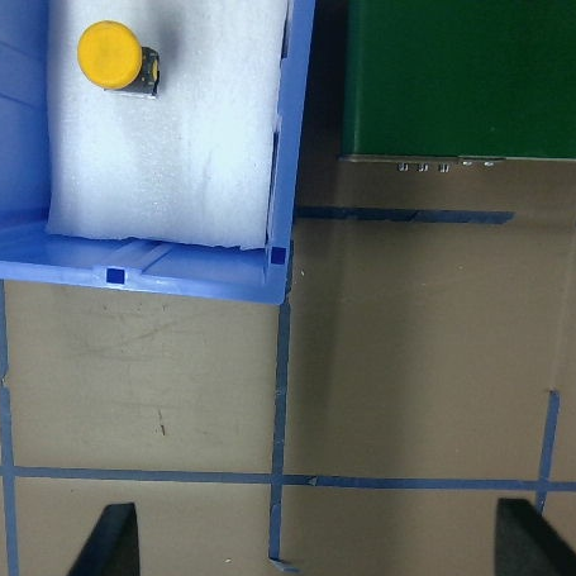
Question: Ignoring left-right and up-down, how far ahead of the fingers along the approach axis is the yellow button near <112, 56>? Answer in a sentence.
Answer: The fingertips would draw even with the yellow button near <112, 56> after a forward move of 8.5in.

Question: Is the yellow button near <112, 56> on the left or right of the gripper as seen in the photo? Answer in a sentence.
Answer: The side of the gripper that the yellow button near <112, 56> is on is the left.

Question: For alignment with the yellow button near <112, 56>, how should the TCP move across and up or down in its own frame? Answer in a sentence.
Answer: In the gripper's frame, pointing the fingers straight at the yellow button near <112, 56> calls for a shift of 4.2in to the left and 7.4in up.

